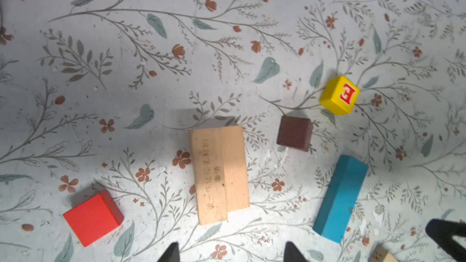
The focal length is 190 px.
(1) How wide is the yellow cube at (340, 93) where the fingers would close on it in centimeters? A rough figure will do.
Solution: ~4 centimetres
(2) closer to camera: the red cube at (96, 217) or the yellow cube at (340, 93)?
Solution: the red cube
